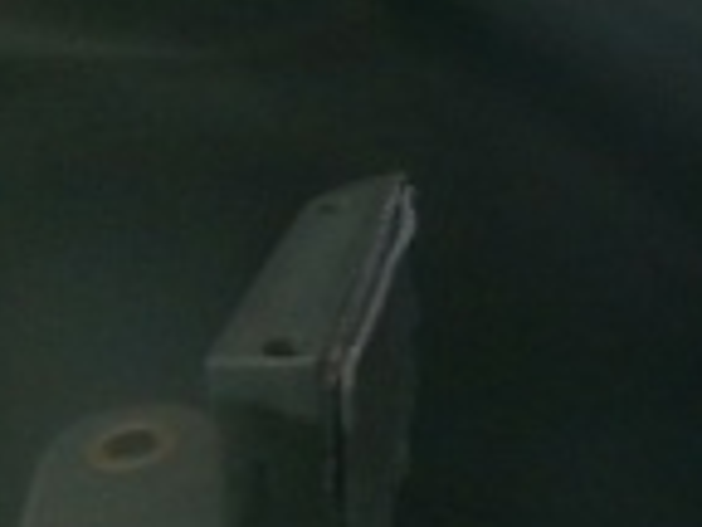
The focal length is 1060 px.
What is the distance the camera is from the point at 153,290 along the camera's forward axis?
6.47 inches

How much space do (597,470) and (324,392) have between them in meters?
0.068

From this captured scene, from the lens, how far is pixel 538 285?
148 mm

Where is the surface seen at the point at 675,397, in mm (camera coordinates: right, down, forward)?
(42, 17, 133)

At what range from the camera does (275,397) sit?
7.2 cm

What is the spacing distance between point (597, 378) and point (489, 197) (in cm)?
3.6

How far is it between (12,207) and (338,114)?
2.05 inches

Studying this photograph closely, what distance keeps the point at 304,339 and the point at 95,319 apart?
9.4 cm

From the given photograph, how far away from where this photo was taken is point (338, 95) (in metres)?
0.174

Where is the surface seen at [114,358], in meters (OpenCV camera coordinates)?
(-0.032, 0.013, 0.158)

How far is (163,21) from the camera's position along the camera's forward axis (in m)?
0.186

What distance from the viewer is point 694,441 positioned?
12.9cm

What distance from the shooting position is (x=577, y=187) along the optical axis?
157 mm

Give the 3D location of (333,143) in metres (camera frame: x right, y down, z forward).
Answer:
(-0.002, -0.019, 0.170)

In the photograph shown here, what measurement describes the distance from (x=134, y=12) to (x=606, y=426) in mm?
109

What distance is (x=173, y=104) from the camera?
0.178m

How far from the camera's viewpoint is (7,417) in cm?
15.6

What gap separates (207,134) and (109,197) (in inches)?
0.69
